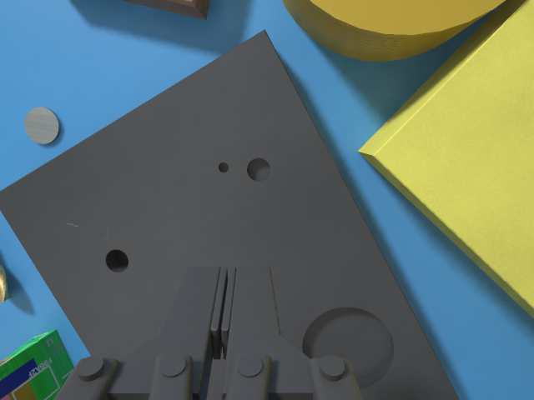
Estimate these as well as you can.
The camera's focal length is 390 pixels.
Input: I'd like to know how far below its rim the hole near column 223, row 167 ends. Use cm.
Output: 0.4
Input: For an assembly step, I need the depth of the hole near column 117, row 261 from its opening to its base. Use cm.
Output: 1.2
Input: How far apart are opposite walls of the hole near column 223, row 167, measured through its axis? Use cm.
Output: 0.5
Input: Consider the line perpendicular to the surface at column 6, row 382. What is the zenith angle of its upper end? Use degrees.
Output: 75
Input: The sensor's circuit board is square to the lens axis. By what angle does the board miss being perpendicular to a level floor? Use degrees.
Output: 79
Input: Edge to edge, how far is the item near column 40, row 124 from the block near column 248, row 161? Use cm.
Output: 1.3
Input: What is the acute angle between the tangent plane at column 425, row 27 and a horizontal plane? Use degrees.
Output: 0
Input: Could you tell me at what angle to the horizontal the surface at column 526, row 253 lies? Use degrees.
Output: 0
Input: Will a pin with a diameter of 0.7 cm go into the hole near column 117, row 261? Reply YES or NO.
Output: YES
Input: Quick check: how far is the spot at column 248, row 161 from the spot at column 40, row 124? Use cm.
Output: 11.4
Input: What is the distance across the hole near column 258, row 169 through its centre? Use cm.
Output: 1.1
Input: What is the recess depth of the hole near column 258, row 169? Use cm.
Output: 0.4
